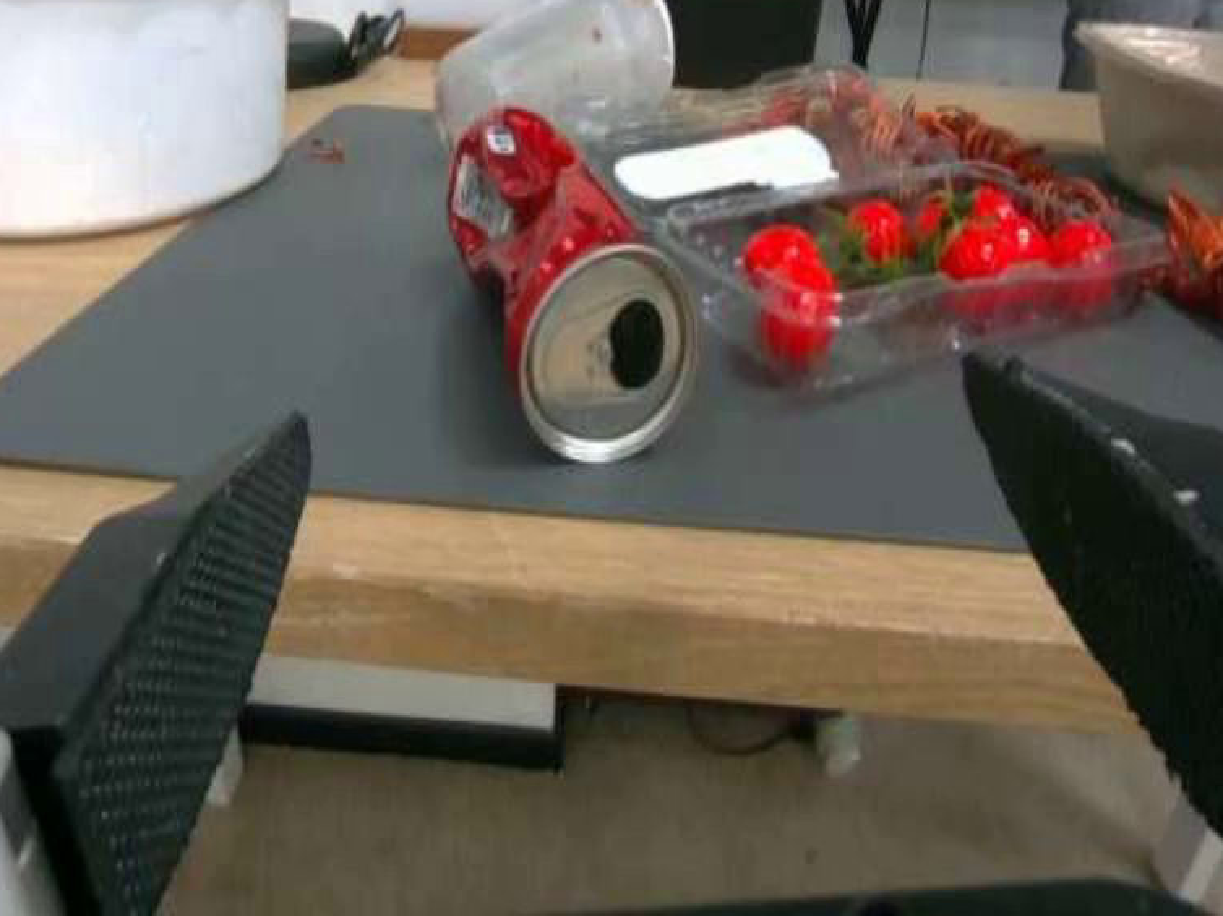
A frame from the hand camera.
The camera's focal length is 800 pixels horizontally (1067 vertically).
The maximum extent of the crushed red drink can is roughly 5 in.
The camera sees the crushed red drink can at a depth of 9 in.
